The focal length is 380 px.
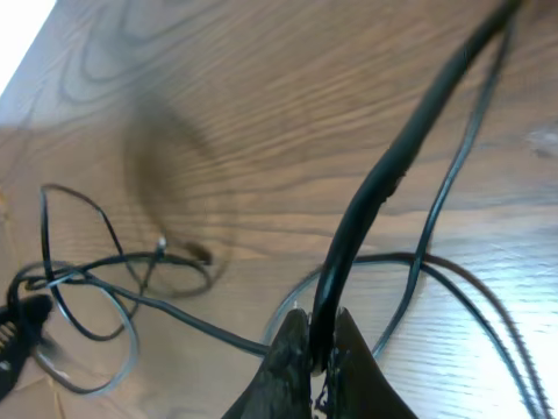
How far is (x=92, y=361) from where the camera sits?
0.701 metres

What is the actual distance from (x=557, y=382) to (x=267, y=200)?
214mm

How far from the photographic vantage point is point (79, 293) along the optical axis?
0.675 m

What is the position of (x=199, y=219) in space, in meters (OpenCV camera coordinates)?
(-0.076, 0.009, 0.372)

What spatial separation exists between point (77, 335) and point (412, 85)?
760mm

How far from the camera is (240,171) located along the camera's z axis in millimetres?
316

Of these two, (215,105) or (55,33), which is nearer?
(215,105)

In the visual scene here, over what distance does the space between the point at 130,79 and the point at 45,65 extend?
247 mm

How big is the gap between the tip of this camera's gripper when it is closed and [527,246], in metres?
0.142

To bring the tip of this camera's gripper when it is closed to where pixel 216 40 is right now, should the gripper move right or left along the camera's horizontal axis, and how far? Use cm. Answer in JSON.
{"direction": "left", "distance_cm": 5.7}

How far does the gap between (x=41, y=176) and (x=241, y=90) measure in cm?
54.6

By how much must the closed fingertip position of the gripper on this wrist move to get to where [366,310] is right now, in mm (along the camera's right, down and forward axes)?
(52, 34, 159)

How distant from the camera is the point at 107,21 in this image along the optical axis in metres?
0.419

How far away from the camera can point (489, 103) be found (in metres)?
0.175

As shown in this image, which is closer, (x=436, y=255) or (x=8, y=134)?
(x=436, y=255)

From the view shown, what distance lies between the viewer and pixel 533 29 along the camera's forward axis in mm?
157

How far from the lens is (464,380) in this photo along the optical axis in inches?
8.38

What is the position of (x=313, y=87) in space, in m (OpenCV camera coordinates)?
(0.023, -0.080, 0.248)

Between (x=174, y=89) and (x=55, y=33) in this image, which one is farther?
(x=55, y=33)

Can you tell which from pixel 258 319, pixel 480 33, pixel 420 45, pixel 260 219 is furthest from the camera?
pixel 258 319

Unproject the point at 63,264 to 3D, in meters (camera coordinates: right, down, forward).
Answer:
(-0.381, 0.098, 0.702)

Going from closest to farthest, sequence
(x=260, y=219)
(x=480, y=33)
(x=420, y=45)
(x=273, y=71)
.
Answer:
1. (x=480, y=33)
2. (x=420, y=45)
3. (x=273, y=71)
4. (x=260, y=219)

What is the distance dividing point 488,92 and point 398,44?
0.186 ft

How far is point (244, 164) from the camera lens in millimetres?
310

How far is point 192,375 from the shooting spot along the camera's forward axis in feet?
1.473

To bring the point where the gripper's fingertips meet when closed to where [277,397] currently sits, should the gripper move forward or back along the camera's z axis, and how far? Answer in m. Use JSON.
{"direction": "back", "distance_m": 0.036}

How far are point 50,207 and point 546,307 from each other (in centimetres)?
73.5
